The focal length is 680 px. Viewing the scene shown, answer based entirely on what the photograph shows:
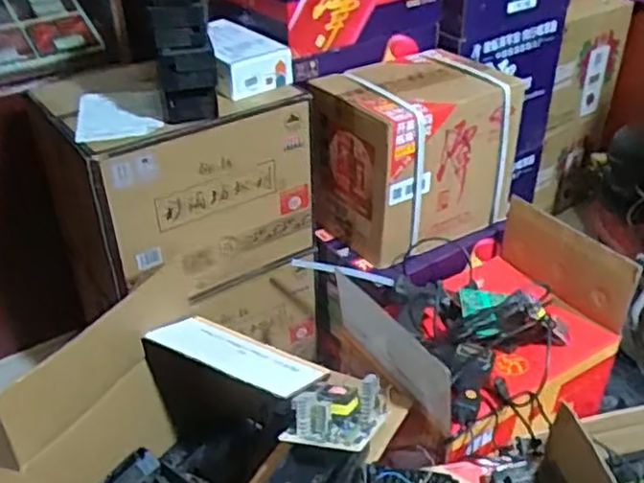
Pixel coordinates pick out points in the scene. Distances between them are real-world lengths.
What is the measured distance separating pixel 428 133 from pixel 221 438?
626 mm

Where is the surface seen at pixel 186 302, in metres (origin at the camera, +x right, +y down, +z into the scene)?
(-0.228, 0.102, 1.137)

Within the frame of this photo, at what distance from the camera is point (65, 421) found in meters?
0.97

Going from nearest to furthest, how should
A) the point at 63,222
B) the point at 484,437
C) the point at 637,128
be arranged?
the point at 484,437, the point at 63,222, the point at 637,128

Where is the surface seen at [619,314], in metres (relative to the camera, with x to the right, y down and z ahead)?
(0.490, 0.121, 1.115)

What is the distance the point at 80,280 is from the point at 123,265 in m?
0.42

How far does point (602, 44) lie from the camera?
5.372ft

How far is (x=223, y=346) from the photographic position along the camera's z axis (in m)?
1.09

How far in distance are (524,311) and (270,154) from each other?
469mm

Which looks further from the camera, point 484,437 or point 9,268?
point 9,268

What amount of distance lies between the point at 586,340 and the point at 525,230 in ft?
0.75

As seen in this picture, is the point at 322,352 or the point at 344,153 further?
the point at 322,352

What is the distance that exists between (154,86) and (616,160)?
1179 millimetres

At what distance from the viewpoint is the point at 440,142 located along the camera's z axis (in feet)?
3.67

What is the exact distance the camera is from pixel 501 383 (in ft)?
3.35

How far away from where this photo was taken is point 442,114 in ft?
3.59

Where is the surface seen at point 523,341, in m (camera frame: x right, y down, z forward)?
(0.334, 0.166, 1.122)

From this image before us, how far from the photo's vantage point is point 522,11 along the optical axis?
1.35 meters

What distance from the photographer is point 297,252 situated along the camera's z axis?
4.059 feet

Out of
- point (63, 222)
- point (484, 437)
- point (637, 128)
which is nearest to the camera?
point (484, 437)

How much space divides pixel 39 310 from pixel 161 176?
2.050 ft

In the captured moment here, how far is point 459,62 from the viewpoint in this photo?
4.024ft

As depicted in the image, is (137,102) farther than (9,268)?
No
